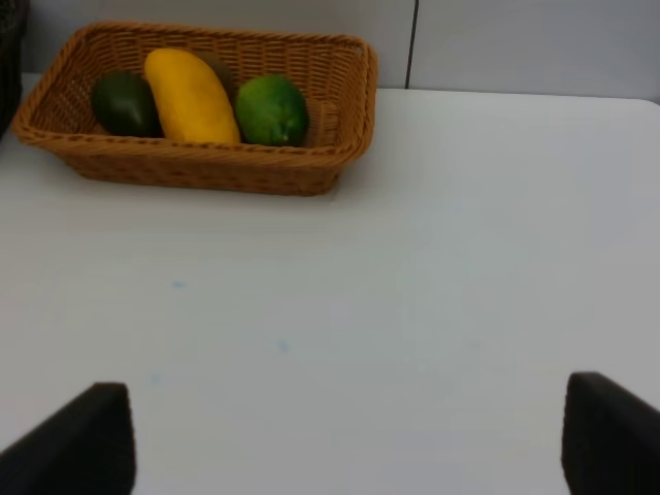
### How long would a straight line from the spot at pixel [160, 215] to the brown kiwi near [215, 69] be?
(1) 148 mm
(2) 301 mm
(1)

### How far away does the brown kiwi near [215, 69] sit from the point where this was shot?
(1) 315 mm
(2) 571 mm
(2)

### What's the distance from my viewpoint to the spot at pixel [466, 330]?
(1) 447 mm
(2) 959 mm
(3) 2056 mm
(4) 208 mm
(1)

